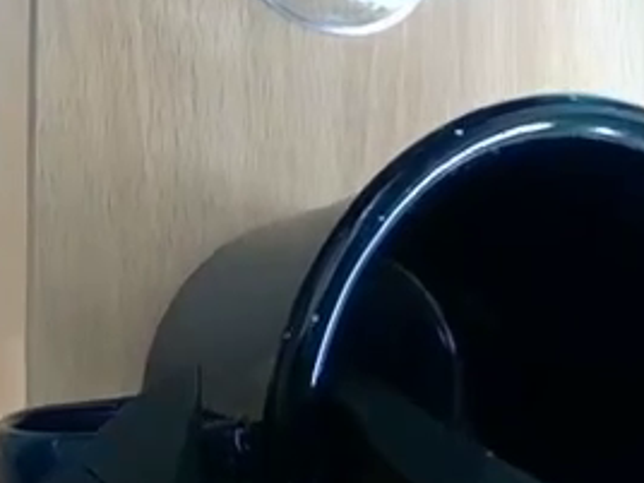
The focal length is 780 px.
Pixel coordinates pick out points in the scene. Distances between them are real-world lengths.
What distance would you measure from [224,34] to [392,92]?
0.165ft

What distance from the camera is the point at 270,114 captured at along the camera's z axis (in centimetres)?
20.0

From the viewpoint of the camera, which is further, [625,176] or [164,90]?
[164,90]

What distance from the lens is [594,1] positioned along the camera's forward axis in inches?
9.83

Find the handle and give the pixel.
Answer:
(49,455)

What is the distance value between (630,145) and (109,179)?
0.360 ft

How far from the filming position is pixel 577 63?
0.804 ft

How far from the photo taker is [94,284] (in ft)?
0.569

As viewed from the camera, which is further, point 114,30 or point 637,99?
point 637,99

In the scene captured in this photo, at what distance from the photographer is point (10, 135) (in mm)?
308

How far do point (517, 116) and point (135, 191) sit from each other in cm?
10.0

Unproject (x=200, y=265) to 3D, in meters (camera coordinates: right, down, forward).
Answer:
(-0.030, 0.006, 0.185)

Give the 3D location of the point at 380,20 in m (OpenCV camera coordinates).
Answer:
(0.015, -0.060, 0.217)

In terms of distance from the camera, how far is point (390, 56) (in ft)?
0.719

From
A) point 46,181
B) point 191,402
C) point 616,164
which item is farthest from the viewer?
point 46,181

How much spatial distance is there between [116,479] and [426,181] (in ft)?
0.180

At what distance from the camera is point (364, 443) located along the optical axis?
83 mm

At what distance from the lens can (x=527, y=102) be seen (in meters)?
0.111

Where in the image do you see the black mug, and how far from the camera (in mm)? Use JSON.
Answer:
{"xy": [582, 378], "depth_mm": 163}
